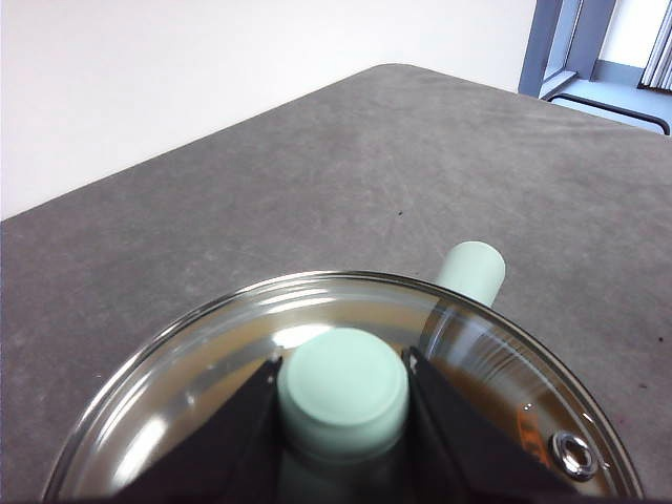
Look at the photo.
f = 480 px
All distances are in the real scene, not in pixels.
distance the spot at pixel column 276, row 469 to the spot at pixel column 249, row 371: 6.0 centimetres.
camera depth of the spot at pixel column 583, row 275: 41.2 centimetres.
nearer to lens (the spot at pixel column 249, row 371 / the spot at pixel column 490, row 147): The spot at pixel column 249, row 371.
